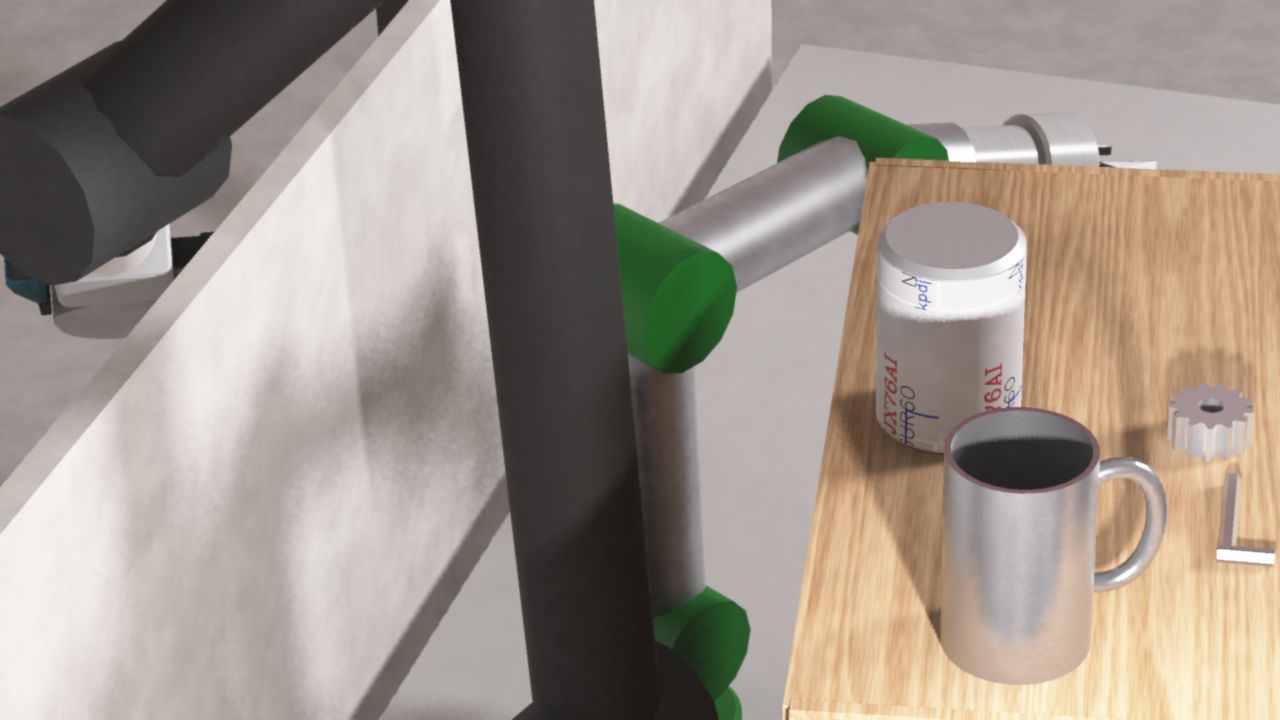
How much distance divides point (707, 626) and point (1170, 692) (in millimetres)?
626

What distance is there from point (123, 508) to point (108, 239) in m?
0.180

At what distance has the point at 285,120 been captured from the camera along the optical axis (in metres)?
4.805

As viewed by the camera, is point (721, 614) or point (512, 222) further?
point (721, 614)

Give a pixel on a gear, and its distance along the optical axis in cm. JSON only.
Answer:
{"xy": [1210, 422], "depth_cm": 178.0}

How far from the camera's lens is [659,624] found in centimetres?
221.4

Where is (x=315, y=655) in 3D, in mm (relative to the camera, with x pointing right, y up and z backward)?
(-211, -192, -2307)

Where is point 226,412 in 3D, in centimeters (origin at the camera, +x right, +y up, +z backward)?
(-24.5, -3.1, -210.7)

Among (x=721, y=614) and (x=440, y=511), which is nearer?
(x=721, y=614)

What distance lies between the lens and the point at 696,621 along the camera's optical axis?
221.2 cm

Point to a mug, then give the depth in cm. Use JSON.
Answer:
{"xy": [1029, 542], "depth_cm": 159.4}

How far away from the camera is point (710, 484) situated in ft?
8.428

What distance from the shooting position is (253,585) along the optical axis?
2.187 m

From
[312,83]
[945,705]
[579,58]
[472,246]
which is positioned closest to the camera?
[945,705]

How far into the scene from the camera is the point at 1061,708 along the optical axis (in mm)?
1622

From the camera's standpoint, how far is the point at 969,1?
5044 mm

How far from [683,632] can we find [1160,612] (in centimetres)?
57.2

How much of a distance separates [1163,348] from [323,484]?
0.630m

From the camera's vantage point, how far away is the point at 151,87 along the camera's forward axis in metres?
1.872
